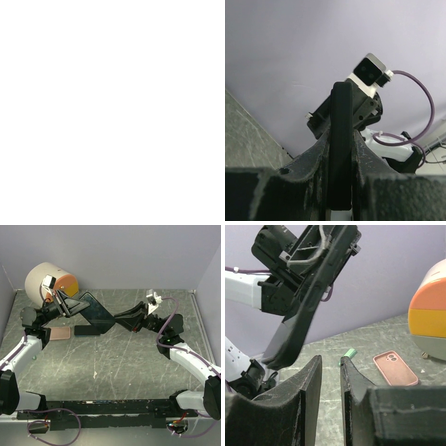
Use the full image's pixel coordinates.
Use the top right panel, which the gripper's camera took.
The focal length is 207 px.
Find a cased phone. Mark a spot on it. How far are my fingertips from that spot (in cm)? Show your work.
Where the fingertips would meet: pixel (343, 132), depth ≈ 14.9 cm
Cased phone: pixel (340, 112), depth ≈ 11.5 cm
Ahead = object depth - fingertip depth = 11.5 - 14.9 = -3.4 cm
Right of the fingertips ≈ 0.0 cm
Down from the fingertips ≈ -1.5 cm
Straight-line distance = sqrt(ahead^2 + right^2 + down^2) = sqrt((-3.4)^2 + 0.0^2 + (-1.5)^2) = 3.7 cm
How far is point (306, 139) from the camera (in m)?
0.885
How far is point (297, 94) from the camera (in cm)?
81.8
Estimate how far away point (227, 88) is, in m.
0.765
